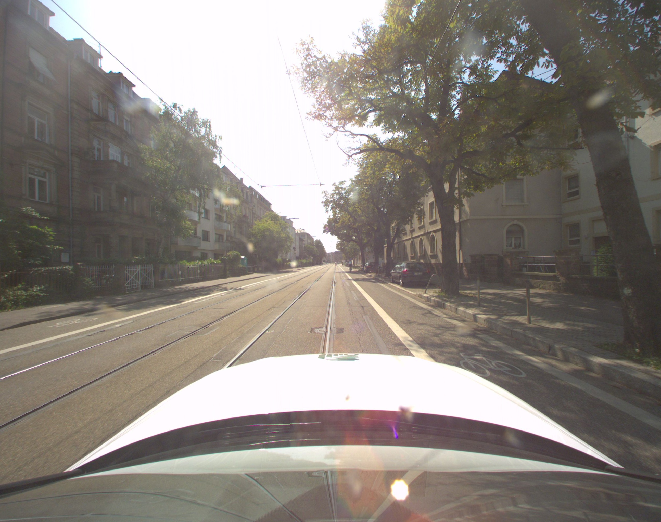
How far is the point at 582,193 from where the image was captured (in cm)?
1477

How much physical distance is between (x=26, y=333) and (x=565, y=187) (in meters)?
25.2

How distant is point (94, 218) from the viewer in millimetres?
17130

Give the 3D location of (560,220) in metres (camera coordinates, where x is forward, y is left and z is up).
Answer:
(16.01, -14.59, 2.51)

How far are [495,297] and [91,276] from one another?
61.6ft

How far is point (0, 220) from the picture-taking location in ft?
32.0

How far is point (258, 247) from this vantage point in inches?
1638

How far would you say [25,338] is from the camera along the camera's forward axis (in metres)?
5.43

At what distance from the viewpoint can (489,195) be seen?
16110 mm

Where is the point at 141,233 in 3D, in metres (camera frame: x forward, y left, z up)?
(19.52, 15.30, 2.03)

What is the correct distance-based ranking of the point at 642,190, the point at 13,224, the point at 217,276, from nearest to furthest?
the point at 13,224
the point at 642,190
the point at 217,276

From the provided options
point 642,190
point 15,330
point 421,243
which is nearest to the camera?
point 15,330

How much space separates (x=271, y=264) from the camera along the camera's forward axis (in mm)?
43223

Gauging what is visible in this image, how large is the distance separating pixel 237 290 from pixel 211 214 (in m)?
23.9

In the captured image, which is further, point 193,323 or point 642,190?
point 642,190

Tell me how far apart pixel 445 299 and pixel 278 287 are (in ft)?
33.8

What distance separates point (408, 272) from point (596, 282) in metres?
7.72

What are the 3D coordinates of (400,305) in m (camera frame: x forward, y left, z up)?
(8.69, -2.29, -1.59)

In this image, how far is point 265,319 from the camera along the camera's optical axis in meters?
6.75

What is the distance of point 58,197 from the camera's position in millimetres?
15379

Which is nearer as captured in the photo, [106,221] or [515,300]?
[515,300]

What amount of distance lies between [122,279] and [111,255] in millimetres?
6163

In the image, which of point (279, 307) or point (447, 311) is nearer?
point (447, 311)
